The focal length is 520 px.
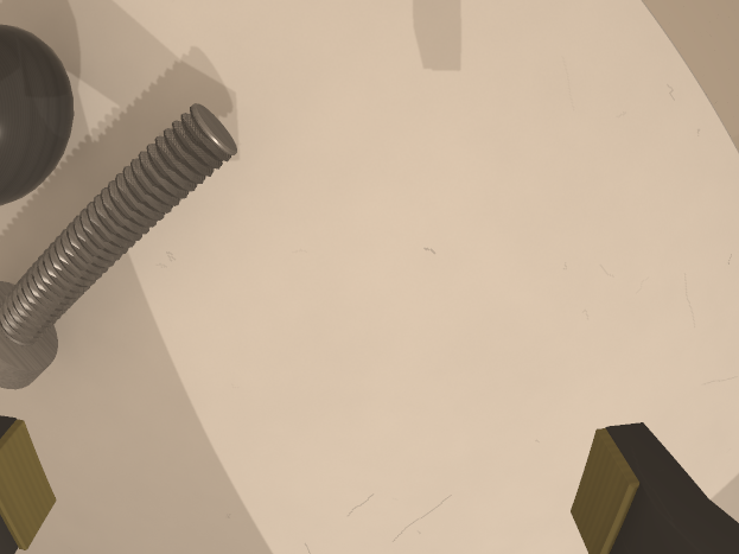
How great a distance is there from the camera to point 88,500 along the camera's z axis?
8.09 inches

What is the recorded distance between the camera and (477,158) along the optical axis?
16.6 cm

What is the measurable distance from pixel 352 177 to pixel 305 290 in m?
0.04

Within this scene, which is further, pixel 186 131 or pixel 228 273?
pixel 228 273

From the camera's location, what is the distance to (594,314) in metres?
0.19

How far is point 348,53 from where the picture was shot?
0.500ft

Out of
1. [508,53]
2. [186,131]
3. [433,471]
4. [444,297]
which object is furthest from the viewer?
[433,471]

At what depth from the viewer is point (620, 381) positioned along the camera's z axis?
0.653 feet

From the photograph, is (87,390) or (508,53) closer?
(508,53)

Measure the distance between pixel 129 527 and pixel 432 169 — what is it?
0.21 m

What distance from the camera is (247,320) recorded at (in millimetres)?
180

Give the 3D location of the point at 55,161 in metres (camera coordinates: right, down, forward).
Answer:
(-0.093, -0.034, 0.132)

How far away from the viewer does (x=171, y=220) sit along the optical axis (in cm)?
16.6

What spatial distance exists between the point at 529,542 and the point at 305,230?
0.19 m

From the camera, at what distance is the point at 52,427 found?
0.628ft

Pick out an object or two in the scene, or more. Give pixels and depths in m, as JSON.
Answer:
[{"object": "bolt", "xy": [87, 252], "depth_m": 0.140}]

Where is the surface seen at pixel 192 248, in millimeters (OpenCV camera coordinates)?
(-60, -10, 170)

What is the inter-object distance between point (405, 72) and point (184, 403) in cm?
14.6
